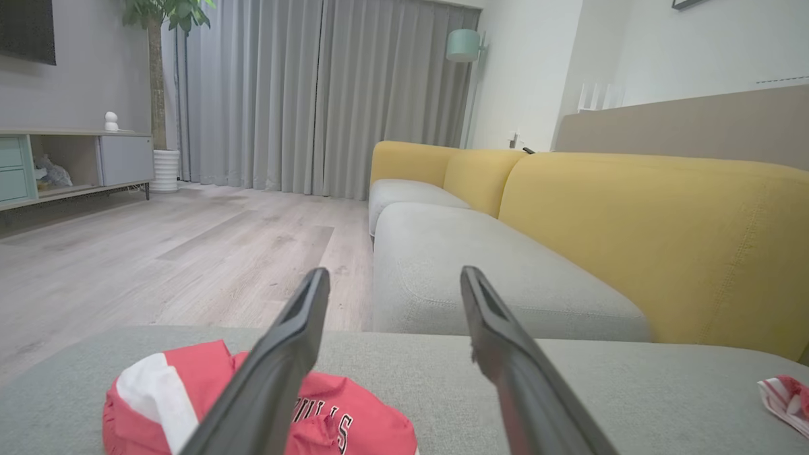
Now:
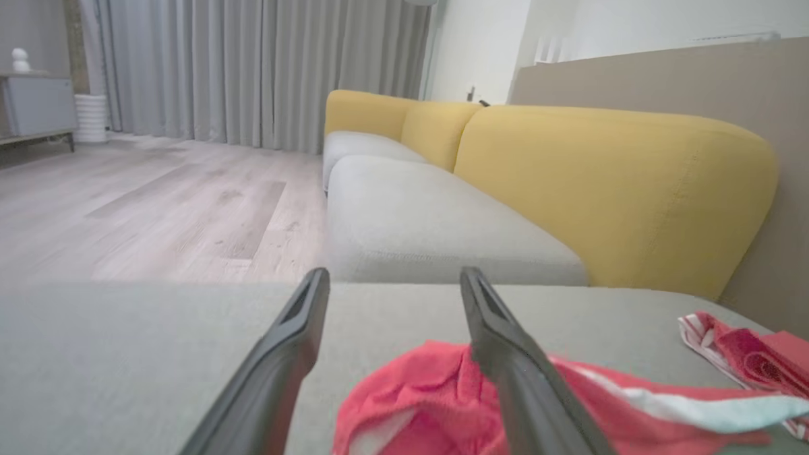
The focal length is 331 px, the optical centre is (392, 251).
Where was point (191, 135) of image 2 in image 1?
[250, 184]
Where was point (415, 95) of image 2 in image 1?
[457, 144]
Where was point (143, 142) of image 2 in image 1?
[208, 191]
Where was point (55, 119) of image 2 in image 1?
[136, 171]
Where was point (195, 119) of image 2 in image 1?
[254, 170]
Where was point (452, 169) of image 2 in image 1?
[496, 215]
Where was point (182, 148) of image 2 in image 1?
[242, 196]
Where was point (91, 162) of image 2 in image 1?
[163, 209]
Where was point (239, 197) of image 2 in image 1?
[292, 241]
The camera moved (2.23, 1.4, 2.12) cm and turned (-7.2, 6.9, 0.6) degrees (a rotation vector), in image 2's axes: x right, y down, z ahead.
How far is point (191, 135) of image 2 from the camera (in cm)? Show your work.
Match in image 1: (250, 184)
Lens distortion: small
With the camera's turn undone = (250, 184) rotated by (7.2, -6.9, -0.6) degrees = (193, 135)
Shift in x = 193 - 191 = 2 px, too small to triangulate
Estimated depth: about 315.4 cm
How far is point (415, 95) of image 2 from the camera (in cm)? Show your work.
Match in image 1: (457, 144)
Lens distortion: small
With the camera's turn undone = (457, 144) rotated by (7.2, -6.9, -0.6) degrees = (417, 98)
Shift in y = 98 - 95 = 3 px, too small to triangulate
Estimated depth: about 343.4 cm
